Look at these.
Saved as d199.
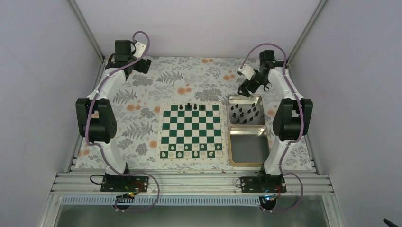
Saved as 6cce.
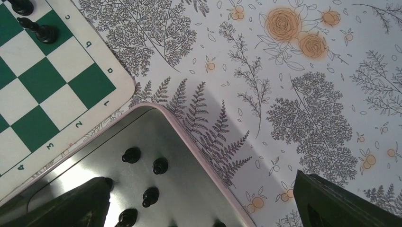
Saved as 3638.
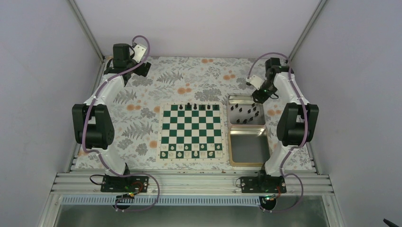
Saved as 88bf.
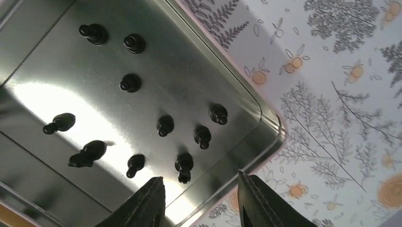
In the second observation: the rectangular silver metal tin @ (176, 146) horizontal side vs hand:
Left.
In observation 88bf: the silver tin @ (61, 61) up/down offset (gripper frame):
Up by 1.6 in.
